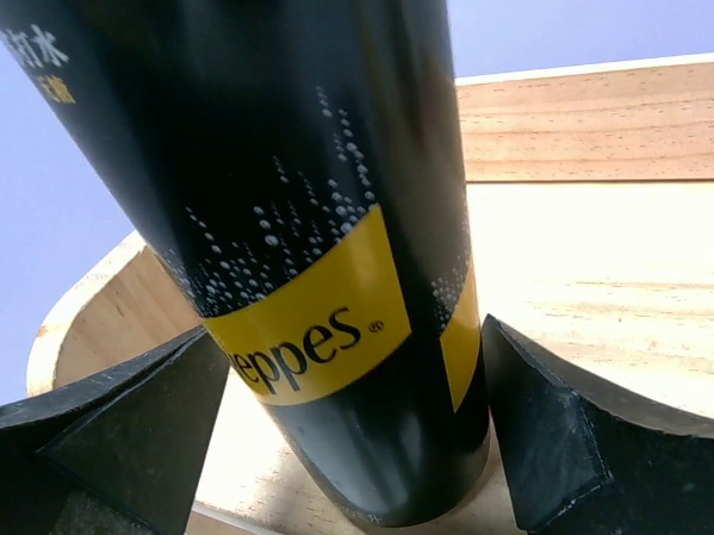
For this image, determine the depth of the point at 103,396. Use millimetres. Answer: 85 mm.
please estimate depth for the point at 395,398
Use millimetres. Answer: 94 mm.
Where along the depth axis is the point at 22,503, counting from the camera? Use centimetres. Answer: 6.5 cm.
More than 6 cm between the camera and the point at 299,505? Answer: Yes.
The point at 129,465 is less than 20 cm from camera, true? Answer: Yes.
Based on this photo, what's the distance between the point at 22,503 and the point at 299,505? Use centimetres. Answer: 9.1 cm.
